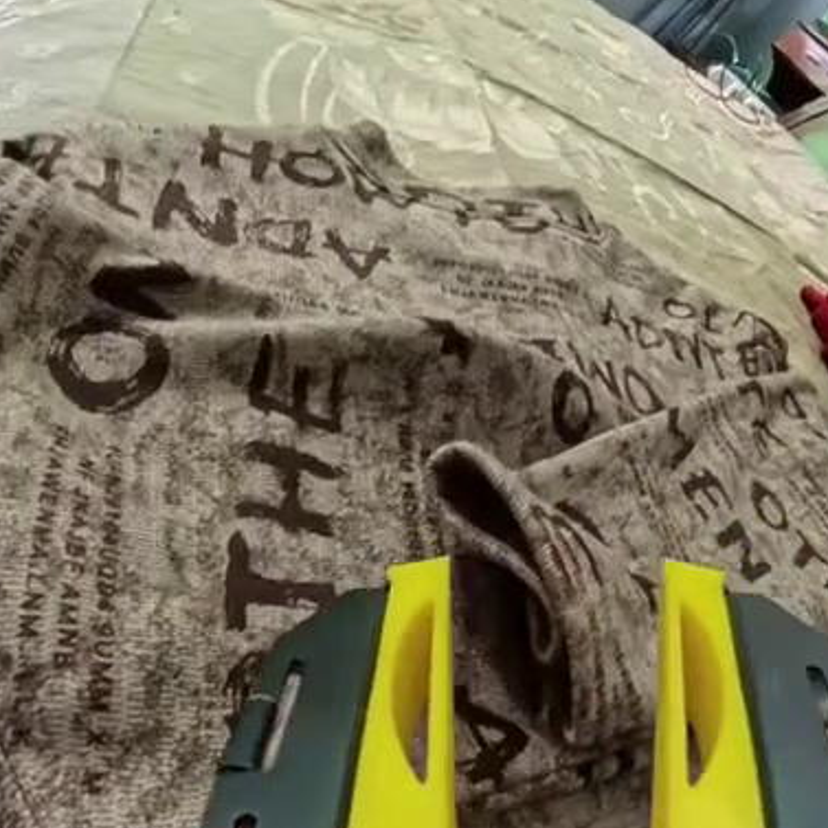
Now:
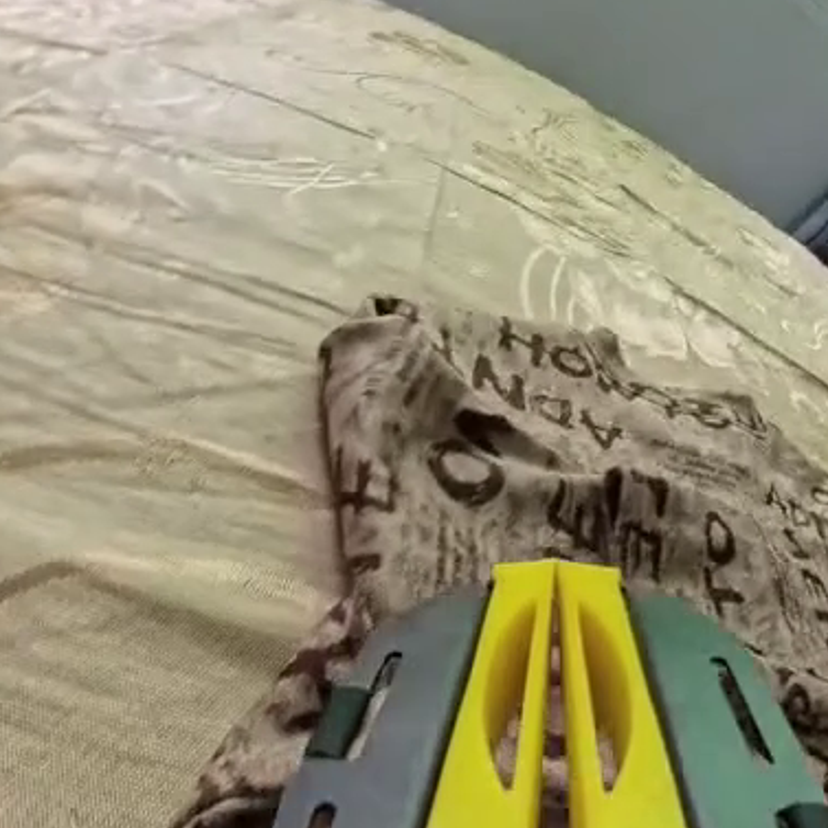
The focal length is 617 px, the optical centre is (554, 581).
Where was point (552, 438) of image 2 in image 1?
[274, 275]
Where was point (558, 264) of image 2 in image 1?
[317, 57]
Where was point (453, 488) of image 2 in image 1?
[88, 393]
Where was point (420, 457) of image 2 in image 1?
[35, 358]
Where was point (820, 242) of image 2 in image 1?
[667, 34]
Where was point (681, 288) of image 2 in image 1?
[489, 73]
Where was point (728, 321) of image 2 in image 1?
[550, 108]
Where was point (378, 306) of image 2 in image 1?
[9, 151]
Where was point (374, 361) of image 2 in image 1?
out of view
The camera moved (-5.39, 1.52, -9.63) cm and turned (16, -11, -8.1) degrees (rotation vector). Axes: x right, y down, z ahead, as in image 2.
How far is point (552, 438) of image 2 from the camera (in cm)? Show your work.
Same point in image 1: (274, 275)
Lens distortion: too large to triangulate
Estimated depth ≈ 37.0 cm
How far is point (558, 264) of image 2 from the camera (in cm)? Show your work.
Same point in image 1: (317, 57)
Lens distortion: too large to triangulate
Estimated depth ≈ 53.8 cm
